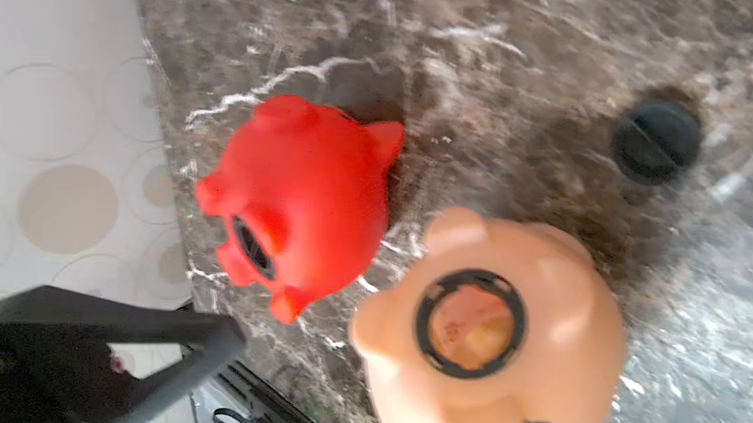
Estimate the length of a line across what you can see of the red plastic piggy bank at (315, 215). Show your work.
Real span ≈ 11.2 cm
Edge pixels: (196, 185), (382, 233)
Span in pixels = √((382 - 196)² + (233 - 185)²) = 192 px
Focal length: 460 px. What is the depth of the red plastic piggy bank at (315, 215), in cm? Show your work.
Distance from the camera = focal length × real span / span in pixels = 460 × 11.2 / 192 = 26.8 cm
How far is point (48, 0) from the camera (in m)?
0.521
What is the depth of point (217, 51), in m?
0.433
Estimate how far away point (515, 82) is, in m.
0.242
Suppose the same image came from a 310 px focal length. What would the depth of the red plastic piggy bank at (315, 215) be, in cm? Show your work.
Distance from the camera = focal length × real span / span in pixels = 310 × 11.2 / 192 = 18.1 cm
